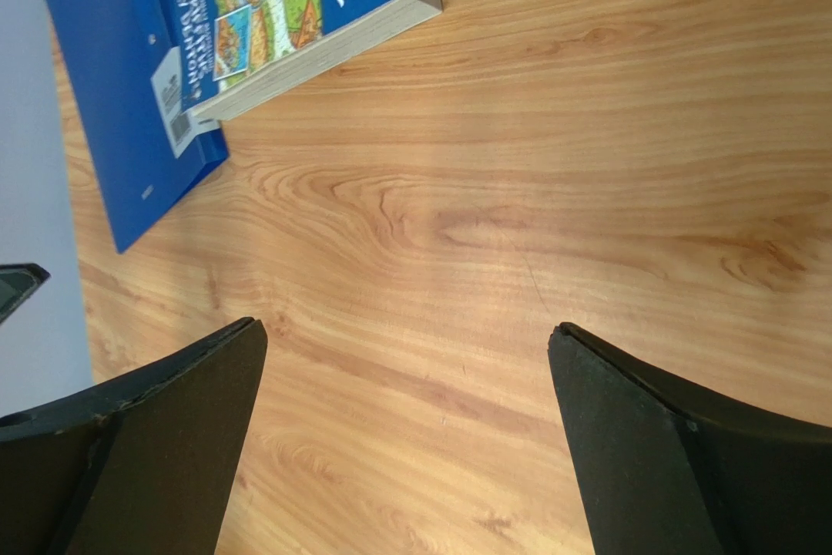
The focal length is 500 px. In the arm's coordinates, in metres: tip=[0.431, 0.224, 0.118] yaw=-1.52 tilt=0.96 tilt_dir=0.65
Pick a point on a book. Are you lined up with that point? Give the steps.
Book: at (259, 45)
Going straight down, the gripper lands at: (543, 288)
Gap right in the picture ≈ -0.158 m
Gap up in the picture ≈ 0.129 m
Picture right, in the arm's axes = (cos(yaw), sin(yaw)) = (cos(-1.52), sin(-1.52)) = (0.051, -0.999)
Picture up, in the arm's axes = (-sin(yaw), cos(yaw)) = (0.999, 0.051)
Move = gap right × picture right + gap up × picture up = -0.158 × (0.051, -0.999) + 0.129 × (0.999, 0.051) = (0.121, 0.164) m
New position = tip + move = (0.431, 0.224) + (0.121, 0.164) = (0.552, 0.388) m
Length of the move = √(0.121² + 0.164²) = 0.204 m
Lined up (within 0.02 m)? 0.204 ≥ 0.02, so no
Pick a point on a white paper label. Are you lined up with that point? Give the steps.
White paper label: at (186, 128)
Going straight down, the gripper lands at: (543, 288)
Gap right in the picture ≈ -0.280 m
Gap up in the picture ≈ 0.098 m
Picture right, in the arm's axes = (cos(yaw), sin(yaw)) = (cos(-1.52), sin(-1.52)) = (0.051, -0.999)
Picture up, in the arm's axes = (-sin(yaw), cos(yaw)) = (0.999, 0.051)
Move = gap right × picture right + gap up × picture up = -0.280 × (0.051, -0.999) + 0.098 × (0.999, 0.051) = (0.084, 0.285) m
New position = tip + move = (0.431, 0.224) + (0.084, 0.285) = (0.515, 0.509) m
Length of the move = √(0.084² + 0.285²) = 0.297 m
Lined up (within 0.02 m)? 0.297 ≥ 0.02, so no
